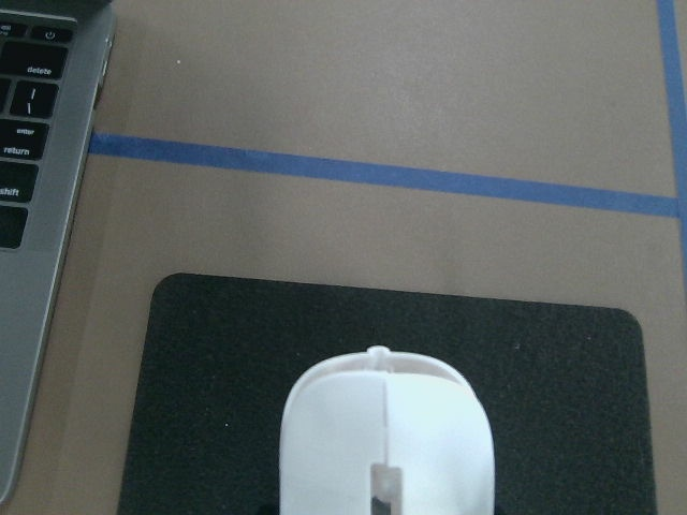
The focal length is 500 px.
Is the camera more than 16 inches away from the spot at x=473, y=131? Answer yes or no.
no
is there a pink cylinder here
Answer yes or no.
no
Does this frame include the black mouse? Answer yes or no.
no
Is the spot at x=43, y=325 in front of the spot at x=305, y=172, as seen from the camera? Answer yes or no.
yes
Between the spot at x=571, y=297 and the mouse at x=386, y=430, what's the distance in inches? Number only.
5
